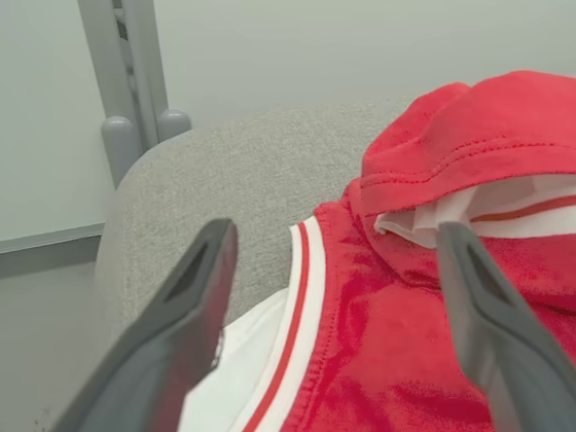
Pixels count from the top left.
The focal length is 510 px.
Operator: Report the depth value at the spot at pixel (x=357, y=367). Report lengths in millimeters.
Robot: About 177 millimeters.
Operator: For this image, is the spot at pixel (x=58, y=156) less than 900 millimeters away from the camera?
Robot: Yes.
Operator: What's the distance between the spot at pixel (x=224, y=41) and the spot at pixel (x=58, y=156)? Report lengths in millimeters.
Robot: About 265 millimeters.
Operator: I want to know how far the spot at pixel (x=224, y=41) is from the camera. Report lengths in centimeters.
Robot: About 65.3 centimeters.
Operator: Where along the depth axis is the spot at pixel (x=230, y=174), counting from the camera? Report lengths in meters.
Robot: About 0.353 meters.
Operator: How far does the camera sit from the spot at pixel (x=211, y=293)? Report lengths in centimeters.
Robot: About 9.3 centimeters.
